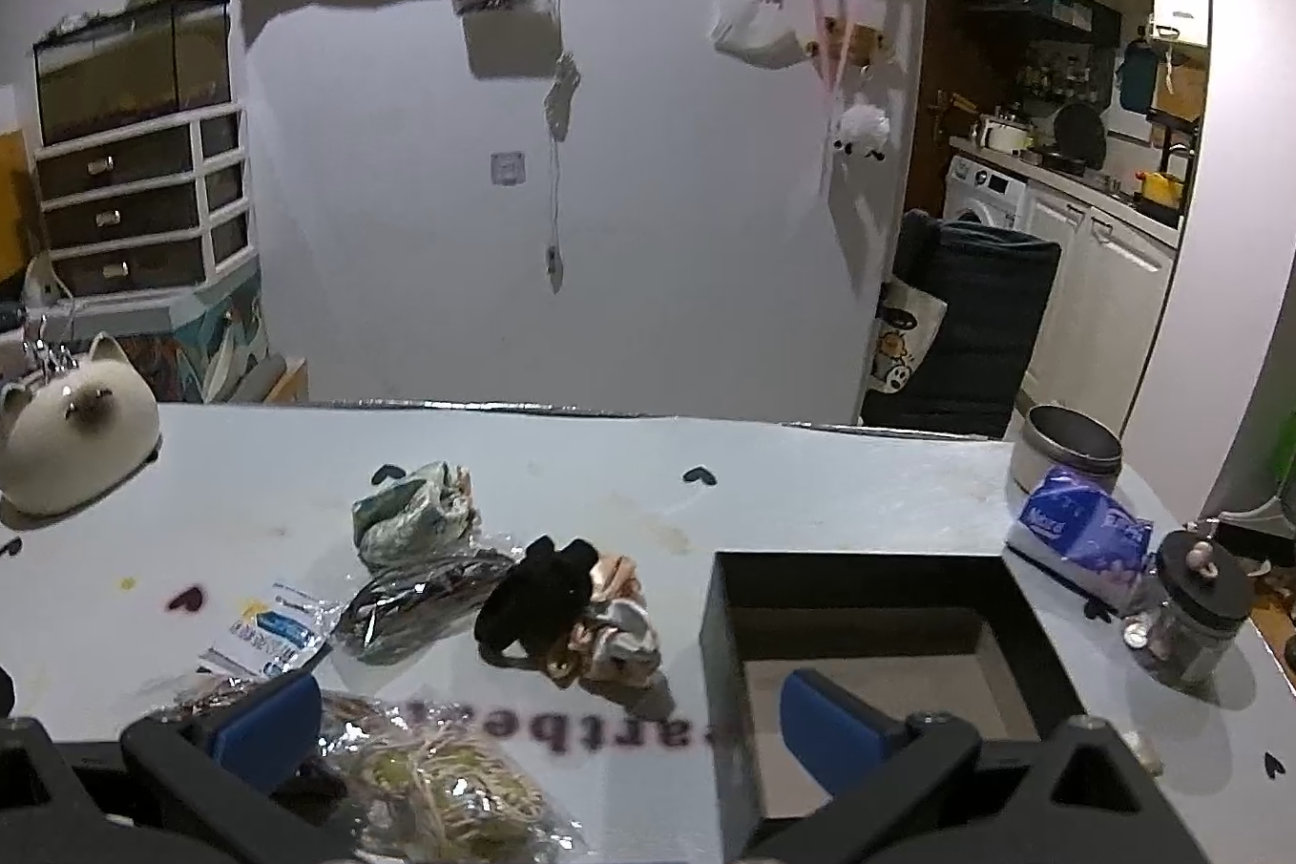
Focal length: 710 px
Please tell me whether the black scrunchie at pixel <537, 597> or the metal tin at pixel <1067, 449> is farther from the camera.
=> the metal tin
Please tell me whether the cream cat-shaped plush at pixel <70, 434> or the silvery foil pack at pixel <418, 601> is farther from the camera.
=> the cream cat-shaped plush
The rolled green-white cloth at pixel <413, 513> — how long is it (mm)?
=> 90mm
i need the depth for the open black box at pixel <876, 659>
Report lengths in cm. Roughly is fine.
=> 42cm
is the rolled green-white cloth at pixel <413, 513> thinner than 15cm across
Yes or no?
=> yes
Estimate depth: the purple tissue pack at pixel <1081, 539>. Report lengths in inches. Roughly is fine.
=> 18in
